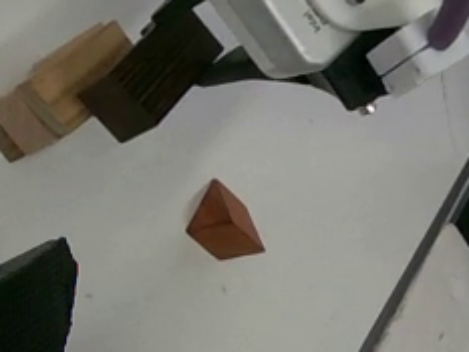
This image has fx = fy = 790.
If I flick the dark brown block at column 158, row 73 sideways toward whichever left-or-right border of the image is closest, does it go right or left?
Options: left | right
left
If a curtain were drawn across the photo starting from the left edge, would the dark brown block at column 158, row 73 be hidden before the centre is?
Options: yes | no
yes
